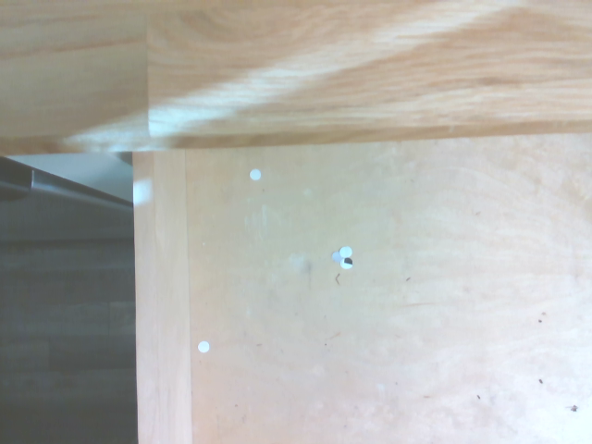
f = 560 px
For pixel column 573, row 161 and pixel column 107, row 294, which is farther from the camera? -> Pixel column 107, row 294.
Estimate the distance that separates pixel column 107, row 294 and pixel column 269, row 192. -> 112.8 centimetres.
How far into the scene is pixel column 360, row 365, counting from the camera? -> 39.7 centimetres.
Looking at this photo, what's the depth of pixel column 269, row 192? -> 40.0 centimetres.
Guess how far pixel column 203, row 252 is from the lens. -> 39.9 centimetres.
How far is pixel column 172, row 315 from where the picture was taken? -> 37.7 centimetres.
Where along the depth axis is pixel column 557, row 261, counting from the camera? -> 39.7 centimetres.
